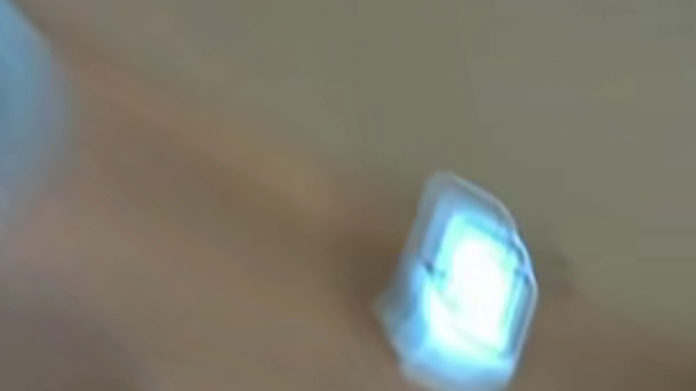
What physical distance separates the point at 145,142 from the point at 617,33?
390 mm

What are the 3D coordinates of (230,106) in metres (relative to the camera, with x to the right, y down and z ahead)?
(-0.099, -0.077, 0.695)

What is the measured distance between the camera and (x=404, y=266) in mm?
710

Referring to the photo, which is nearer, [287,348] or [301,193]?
[287,348]

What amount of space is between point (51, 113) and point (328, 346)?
28.1 cm

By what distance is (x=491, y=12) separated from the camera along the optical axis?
56.2 centimetres

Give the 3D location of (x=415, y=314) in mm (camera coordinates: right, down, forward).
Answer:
(58, 100, 623)

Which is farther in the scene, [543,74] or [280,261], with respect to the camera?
[280,261]

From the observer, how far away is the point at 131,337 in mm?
555

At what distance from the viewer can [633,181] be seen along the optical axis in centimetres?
64.4

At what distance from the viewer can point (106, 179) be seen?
62.2 centimetres

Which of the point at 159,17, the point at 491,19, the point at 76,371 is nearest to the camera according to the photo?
the point at 76,371

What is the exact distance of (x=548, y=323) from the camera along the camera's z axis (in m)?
0.757

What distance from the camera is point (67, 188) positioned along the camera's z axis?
1.980ft

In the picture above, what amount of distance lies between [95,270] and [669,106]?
45.7 cm

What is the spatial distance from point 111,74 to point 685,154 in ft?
1.623

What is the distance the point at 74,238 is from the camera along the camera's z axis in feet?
1.910

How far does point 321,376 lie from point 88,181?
0.760 feet

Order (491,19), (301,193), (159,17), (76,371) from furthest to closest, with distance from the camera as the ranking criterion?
(301,193), (159,17), (491,19), (76,371)

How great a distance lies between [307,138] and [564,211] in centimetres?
24.9

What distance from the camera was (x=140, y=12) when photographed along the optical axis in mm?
645

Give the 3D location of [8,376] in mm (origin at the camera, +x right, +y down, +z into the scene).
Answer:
(-211, 116, 506)
